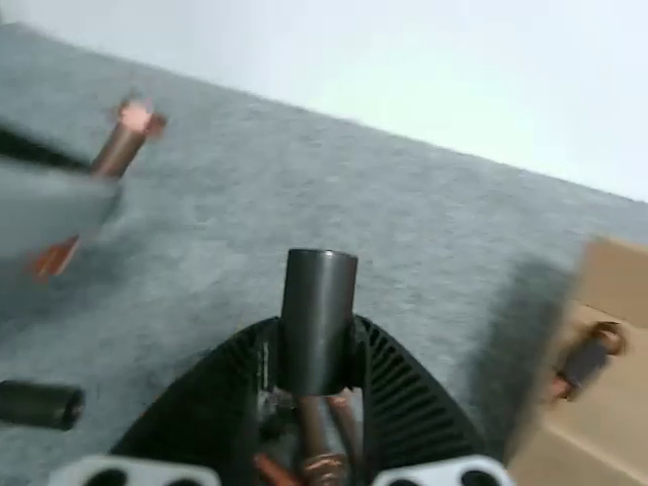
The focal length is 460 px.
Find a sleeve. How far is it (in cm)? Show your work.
Position in the image: (319, 315)
Endpoints: (307, 395), (324, 250)
Apparent size = √((324 − 307)² + (395 − 250)²) = 146 px
Physical size ≈ 3.8 cm
Distance = focal length × physical size / apparent size = 460 × 3.8 / 146 = 12.0 cm
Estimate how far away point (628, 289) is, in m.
0.265
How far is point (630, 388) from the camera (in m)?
0.238
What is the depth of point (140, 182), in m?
0.343
